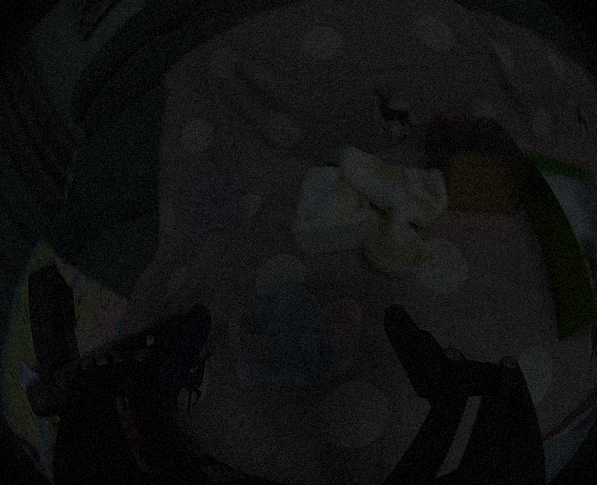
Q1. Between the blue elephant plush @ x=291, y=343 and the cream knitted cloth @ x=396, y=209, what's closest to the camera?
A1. The blue elephant plush.

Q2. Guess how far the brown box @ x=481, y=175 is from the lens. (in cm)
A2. 20.8 cm.

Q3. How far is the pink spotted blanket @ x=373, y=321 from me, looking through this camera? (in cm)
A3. 21.7 cm.

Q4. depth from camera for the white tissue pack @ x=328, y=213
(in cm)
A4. 25.7 cm.

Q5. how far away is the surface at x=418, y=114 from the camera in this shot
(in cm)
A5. 31.1 cm.

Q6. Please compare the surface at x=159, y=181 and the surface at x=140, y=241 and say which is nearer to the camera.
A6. The surface at x=159, y=181.

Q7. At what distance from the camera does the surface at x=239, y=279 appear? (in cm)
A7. 31.2 cm.

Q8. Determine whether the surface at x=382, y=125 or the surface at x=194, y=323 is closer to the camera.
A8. The surface at x=194, y=323.

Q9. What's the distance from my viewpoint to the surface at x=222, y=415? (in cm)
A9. 19.3 cm.

